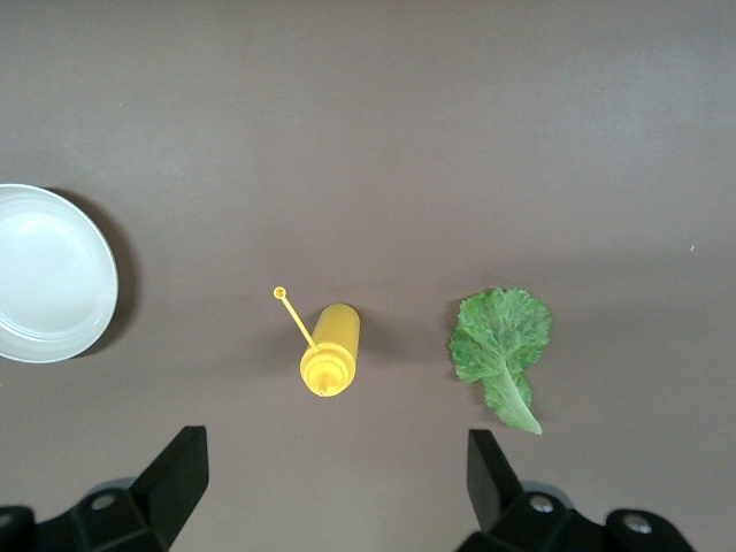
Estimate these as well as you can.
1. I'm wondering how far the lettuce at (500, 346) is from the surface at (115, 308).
Roughly 44.4 centimetres.
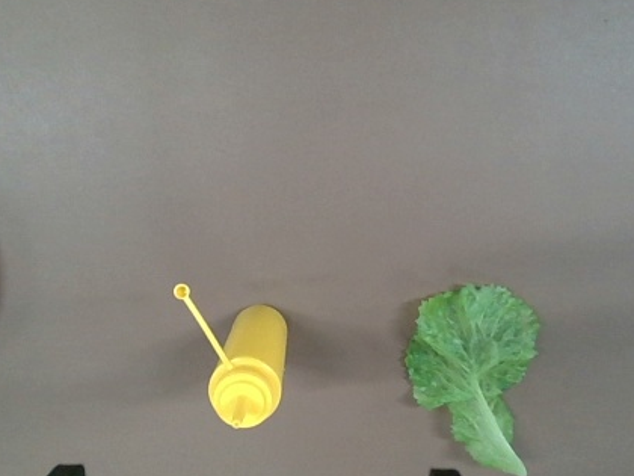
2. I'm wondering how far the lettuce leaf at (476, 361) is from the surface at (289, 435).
Roughly 18.0 centimetres.
